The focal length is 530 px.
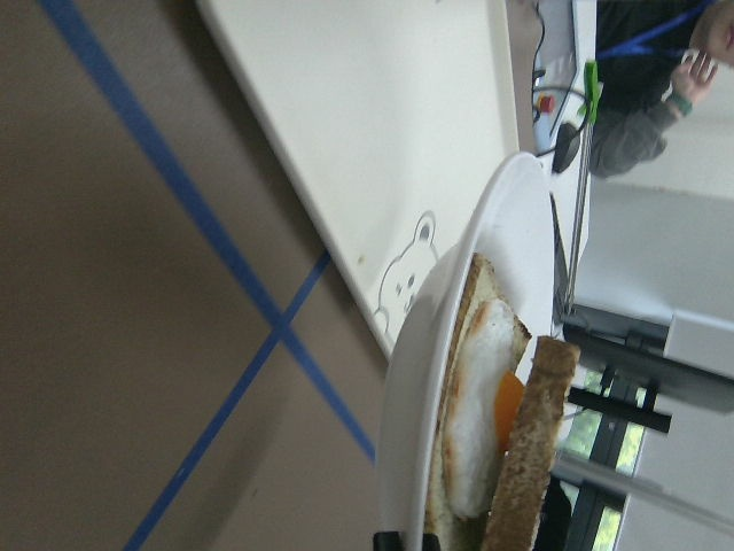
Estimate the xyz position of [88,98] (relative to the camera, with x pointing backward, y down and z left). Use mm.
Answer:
(-178, -60, 93)

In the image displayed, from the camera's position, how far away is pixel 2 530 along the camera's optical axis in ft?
0.624

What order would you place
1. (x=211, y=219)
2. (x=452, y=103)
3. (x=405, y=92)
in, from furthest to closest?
(x=452, y=103)
(x=405, y=92)
(x=211, y=219)

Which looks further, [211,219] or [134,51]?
[211,219]

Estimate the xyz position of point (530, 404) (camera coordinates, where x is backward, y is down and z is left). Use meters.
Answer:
(-0.180, 0.042, -0.055)

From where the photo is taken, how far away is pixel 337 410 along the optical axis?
0.372m

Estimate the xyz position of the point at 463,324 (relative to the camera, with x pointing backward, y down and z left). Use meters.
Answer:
(-0.191, 0.016, -0.035)

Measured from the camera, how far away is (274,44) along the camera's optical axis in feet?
0.796

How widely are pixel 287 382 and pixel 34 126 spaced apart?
192 millimetres

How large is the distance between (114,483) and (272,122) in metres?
0.175

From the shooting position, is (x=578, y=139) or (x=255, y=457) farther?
(x=578, y=139)

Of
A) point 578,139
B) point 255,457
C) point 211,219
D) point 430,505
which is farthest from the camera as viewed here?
point 578,139

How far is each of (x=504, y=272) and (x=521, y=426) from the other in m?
0.111

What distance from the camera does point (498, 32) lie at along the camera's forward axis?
0.451m

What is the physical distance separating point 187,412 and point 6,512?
7.9 centimetres

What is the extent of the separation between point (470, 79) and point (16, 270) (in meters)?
0.355

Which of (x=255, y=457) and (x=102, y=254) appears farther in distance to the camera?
(x=255, y=457)

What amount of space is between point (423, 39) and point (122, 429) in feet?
0.951

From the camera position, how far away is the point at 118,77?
18.5 centimetres

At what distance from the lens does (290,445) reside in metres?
0.332

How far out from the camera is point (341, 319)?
348 mm

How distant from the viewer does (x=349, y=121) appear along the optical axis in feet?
0.997

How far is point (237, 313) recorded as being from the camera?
265mm
